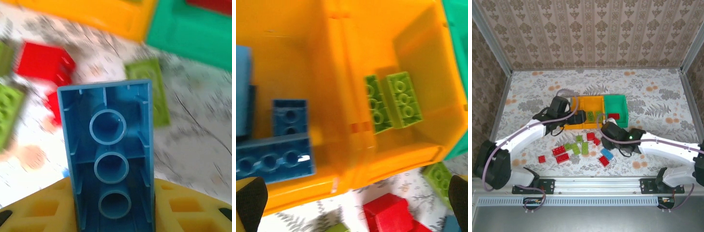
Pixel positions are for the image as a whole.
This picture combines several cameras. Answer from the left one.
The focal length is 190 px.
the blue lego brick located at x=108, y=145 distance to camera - 82 mm
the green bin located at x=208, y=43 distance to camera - 143 mm
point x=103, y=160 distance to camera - 85 mm
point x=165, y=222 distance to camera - 65 mm
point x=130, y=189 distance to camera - 89 mm
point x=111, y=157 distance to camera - 86 mm
